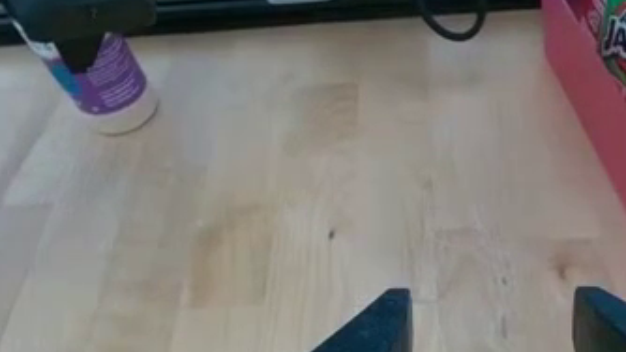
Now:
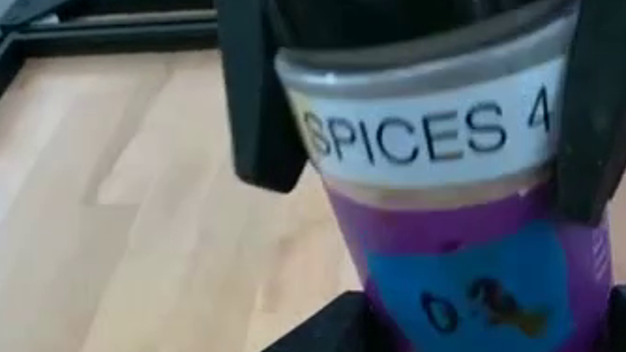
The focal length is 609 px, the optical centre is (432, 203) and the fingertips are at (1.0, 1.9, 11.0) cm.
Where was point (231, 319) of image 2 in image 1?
[155, 317]
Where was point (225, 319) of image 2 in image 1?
[150, 317]
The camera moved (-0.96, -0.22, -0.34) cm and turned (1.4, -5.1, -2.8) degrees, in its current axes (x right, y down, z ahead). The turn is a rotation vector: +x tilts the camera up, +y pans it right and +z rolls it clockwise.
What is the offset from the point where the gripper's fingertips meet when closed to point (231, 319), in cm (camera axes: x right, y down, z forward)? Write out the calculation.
In image 1: (155, 317)
Lens distortion: small, but the parallax is too slight for a reliable depth
Estimated depth ≈ 32.5 cm
Right of the camera = (x - centre x) · depth / focal length = (231 - 432) · 32.5 / 609 = -10.7 cm
Down from the camera = (y - centre y) · depth / focal length = (319 - 203) · 32.5 / 609 = 6.2 cm
From the fingertips = (right, down, depth) - fingertips = (-10.7, 6.2, 32.5) - (1.0, 1.9, 11.0) = (-11.7, 4.3, 21.5) cm
Is that point where the fingertips would close? no
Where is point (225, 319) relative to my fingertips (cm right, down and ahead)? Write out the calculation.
In image 1: (150, 317)
Lens distortion: small, but the parallax is too slight for a reliable depth
Estimated depth ≈ 32.5 cm
Right of the camera = (x - centre x) · depth / focal length = (225 - 432) · 32.5 / 609 = -11.0 cm
Down from the camera = (y - centre y) · depth / focal length = (319 - 203) · 32.5 / 609 = 6.2 cm
From the fingertips = (right, down, depth) - fingertips = (-11.0, 6.2, 32.5) - (1.0, 1.9, 11.0) = (-12.0, 4.3, 21.5) cm
Is that point where the fingertips would close? no
